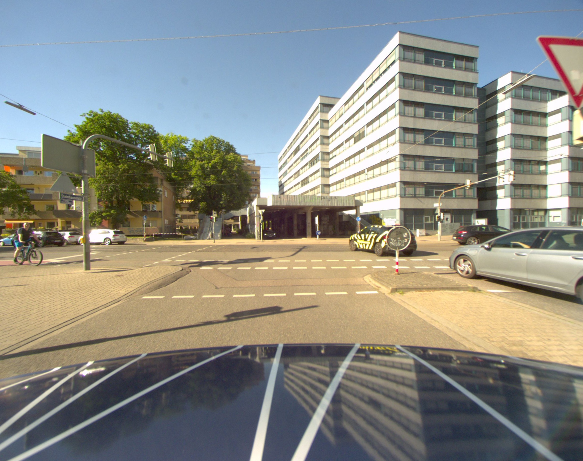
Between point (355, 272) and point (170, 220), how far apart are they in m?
42.5

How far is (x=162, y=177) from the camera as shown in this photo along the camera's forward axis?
138ft

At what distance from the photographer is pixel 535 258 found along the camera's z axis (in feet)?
16.3

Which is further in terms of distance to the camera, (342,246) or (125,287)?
(342,246)

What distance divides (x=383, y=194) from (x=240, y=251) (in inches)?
1103

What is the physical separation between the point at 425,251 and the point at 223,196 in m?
45.3

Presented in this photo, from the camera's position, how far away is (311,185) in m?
59.3

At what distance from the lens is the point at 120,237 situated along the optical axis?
22698 mm

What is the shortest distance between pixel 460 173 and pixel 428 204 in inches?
282

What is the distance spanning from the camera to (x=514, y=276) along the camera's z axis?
5.21 m

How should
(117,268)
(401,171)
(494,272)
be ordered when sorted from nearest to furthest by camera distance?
(494,272), (117,268), (401,171)

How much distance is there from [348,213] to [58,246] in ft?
129

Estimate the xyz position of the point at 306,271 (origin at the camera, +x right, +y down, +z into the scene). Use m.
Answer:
(0.51, 1.51, 8.40)

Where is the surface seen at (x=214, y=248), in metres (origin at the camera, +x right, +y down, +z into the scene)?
(-5.93, 1.39, 17.08)

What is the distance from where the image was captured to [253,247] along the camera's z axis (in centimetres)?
1796

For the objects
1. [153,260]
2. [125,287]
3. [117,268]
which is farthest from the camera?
[153,260]

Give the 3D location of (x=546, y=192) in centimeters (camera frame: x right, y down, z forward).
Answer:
(4023, -603, 3798)

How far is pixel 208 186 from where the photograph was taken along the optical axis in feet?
163

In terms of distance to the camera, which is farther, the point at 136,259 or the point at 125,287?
the point at 136,259

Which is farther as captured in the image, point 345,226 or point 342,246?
point 345,226

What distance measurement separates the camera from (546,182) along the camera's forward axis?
3779 centimetres

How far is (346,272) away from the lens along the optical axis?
817 centimetres

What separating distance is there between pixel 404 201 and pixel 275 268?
95.0ft
